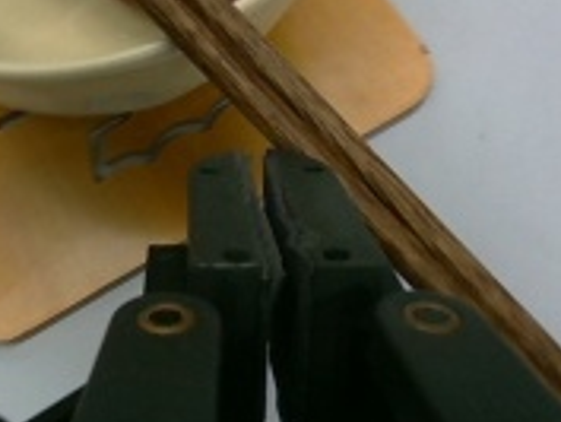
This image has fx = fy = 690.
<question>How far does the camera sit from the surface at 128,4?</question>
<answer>The surface at 128,4 sits about 17.6 centimetres away.</answer>
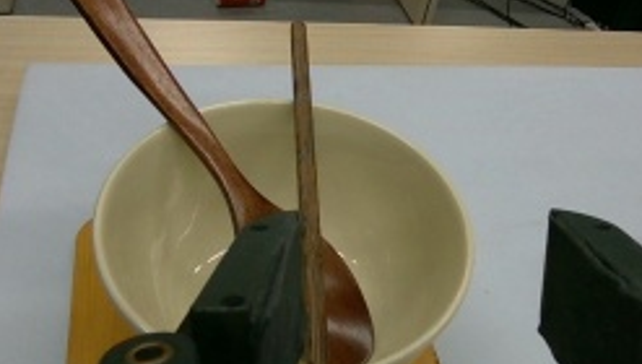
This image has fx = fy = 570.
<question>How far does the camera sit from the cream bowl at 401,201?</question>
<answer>The cream bowl at 401,201 sits about 22.6 centimetres away.</answer>
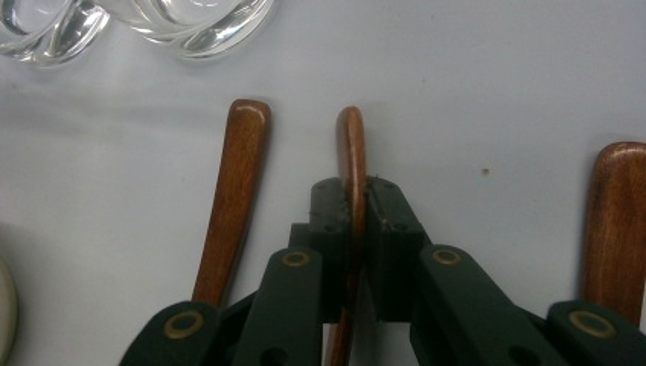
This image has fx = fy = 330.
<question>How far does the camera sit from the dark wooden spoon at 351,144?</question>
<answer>The dark wooden spoon at 351,144 sits about 9.3 centimetres away.</answer>
